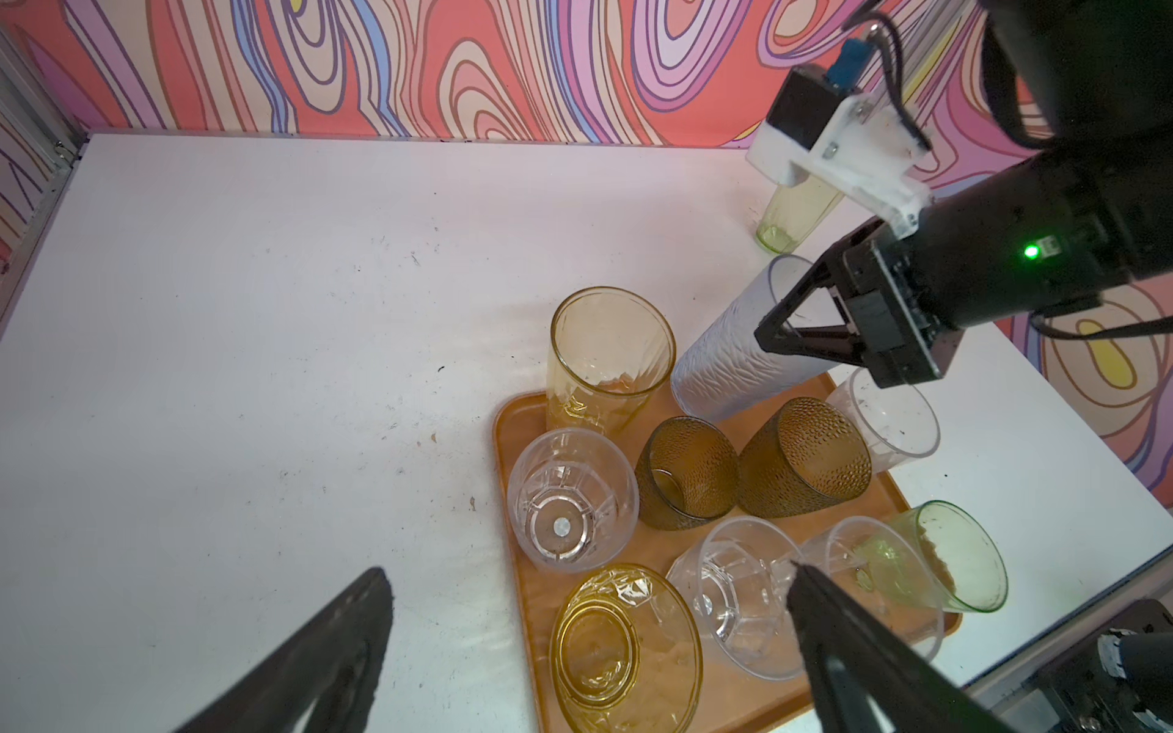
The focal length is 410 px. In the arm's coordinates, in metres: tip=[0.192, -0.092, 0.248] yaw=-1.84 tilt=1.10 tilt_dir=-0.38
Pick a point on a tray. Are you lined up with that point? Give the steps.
Tray: pixel (747, 703)
Spot straight below the gripper: (509, 652)
Offset right in the picture: about 0.173 m
Offset up in the picture: about -0.030 m
Picture right, in the arm's axes = (cos(yaw), sin(yaw)) = (cos(-1.84), sin(-1.84)) = (-0.266, -0.964)
Picture up, in the arm's axes = (-sin(yaw), cos(yaw)) = (0.964, -0.266)
Move = offset right * picture right + offset up * picture up = 0.173 * (-0.266, -0.964) + (-0.030) * (0.964, -0.266) = (-0.075, -0.159) m
New position = tip + move = (0.192, -0.092) + (-0.075, -0.159) = (0.117, -0.251) m
Length of the move = sqrt((-0.075)^2 + (-0.159)^2) = 0.176 m
Lined up (within 0.02 m)? 0.176 >= 0.02, so no
